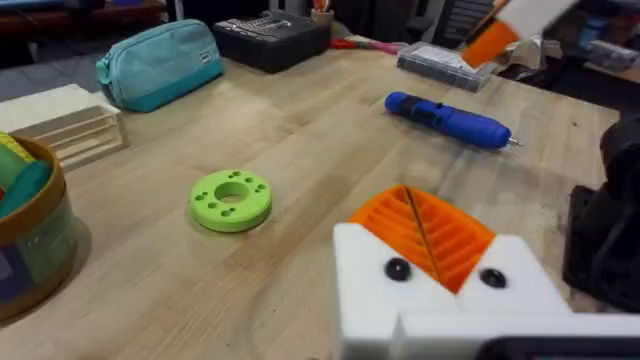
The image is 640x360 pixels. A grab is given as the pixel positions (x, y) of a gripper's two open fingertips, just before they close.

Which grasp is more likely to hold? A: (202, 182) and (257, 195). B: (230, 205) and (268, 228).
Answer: B

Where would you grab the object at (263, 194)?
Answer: [[232, 198], [251, 245]]

